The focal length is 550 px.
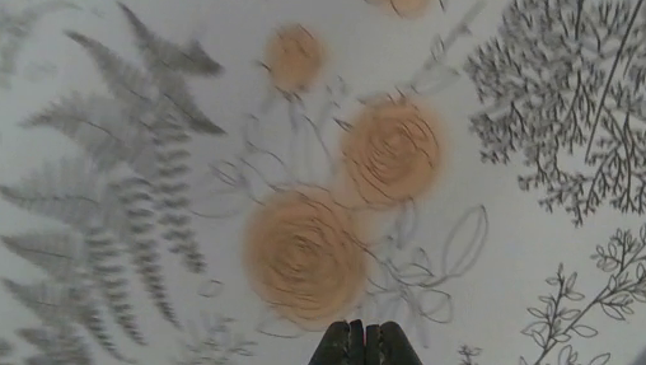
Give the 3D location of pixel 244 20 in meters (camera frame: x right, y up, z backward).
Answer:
(-0.023, 0.049, -0.165)

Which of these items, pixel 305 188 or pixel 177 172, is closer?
pixel 305 188

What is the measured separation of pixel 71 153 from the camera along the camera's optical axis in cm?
20.5

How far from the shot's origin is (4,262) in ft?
0.749

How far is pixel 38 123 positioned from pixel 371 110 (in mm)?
136

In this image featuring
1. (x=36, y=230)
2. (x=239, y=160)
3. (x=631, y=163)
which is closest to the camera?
(x=631, y=163)

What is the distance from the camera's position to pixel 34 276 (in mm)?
220

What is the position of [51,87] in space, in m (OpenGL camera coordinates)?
(-0.100, 0.035, -0.207)

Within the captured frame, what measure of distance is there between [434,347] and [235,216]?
7.0 cm

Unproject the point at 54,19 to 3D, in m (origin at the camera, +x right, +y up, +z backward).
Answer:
(-0.099, 0.060, -0.204)

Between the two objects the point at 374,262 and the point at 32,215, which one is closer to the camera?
the point at 374,262

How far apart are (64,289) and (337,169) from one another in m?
0.124

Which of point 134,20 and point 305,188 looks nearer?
point 305,188

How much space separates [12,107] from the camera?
8.60 inches

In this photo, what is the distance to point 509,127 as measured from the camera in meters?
0.132

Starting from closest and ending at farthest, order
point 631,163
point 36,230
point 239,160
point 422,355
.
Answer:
point 631,163
point 422,355
point 239,160
point 36,230

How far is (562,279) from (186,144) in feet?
0.388

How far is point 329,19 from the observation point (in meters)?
0.152

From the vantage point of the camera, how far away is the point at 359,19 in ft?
0.484

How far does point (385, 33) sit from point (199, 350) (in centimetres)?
11.7

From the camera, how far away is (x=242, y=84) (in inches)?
6.59

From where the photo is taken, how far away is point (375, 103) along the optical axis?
5.81 inches

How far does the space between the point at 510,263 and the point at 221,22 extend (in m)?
0.110
